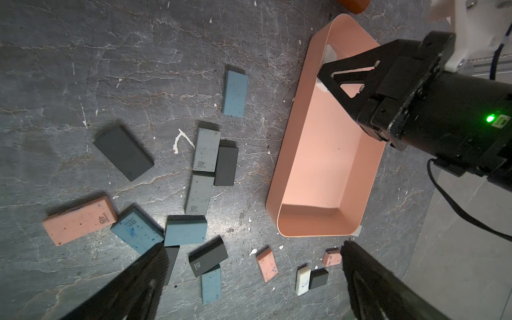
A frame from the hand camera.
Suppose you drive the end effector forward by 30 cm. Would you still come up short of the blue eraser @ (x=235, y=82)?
No.

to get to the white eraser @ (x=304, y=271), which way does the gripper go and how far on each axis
8.7 cm to the right, then 22.8 cm down, then 13.1 cm forward.

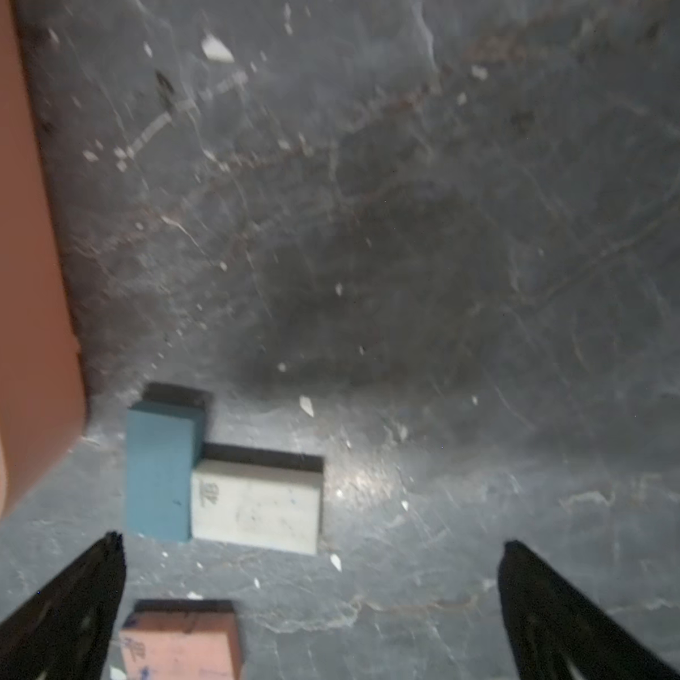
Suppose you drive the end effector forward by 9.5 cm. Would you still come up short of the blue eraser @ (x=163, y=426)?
No.

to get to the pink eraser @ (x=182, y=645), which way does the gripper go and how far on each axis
5.2 cm to the left, then 7.5 cm down, then 1.9 cm forward.

